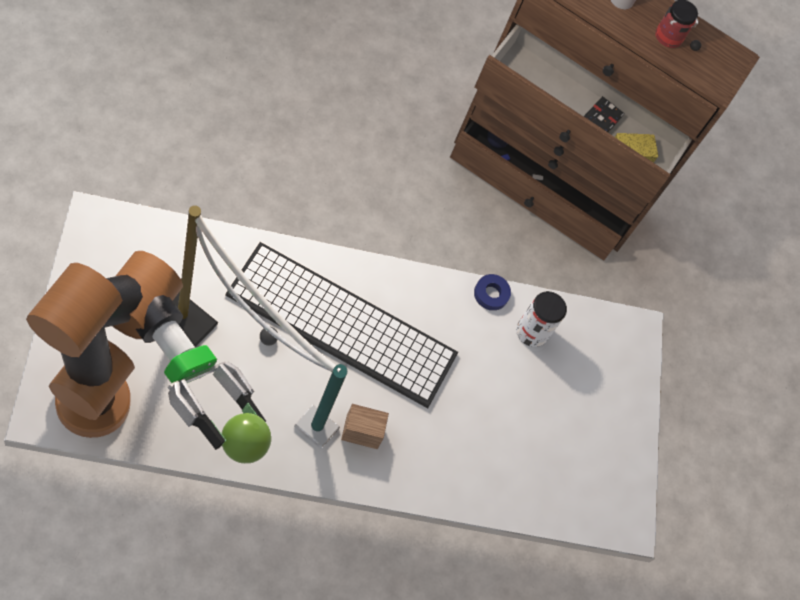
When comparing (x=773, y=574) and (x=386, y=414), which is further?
(x=773, y=574)

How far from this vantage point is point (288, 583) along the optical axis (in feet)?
10.15

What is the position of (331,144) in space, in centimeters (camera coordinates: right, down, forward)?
(-19.2, -43.6, 364.0)

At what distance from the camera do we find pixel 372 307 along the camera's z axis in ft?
8.09

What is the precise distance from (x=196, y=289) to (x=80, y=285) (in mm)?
496

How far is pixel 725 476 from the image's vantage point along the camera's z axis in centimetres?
344.5

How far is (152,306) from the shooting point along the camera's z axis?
2.05 meters

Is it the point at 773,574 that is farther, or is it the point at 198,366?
the point at 773,574

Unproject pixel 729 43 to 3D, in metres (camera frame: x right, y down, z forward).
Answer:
(0.790, -0.615, 3.111)

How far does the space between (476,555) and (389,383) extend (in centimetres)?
96.4

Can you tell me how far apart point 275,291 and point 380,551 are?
987mm

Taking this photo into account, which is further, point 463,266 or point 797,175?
point 797,175

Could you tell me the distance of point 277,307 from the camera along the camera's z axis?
95.37 inches

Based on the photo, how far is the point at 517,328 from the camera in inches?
98.78

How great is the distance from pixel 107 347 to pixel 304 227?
1477 millimetres

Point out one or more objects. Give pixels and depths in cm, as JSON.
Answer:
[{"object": "keyboard", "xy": [347, 325], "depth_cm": 243.5}, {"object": "block", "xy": [365, 426], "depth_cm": 230.9}]

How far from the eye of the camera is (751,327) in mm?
3659

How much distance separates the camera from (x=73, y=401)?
7.058ft
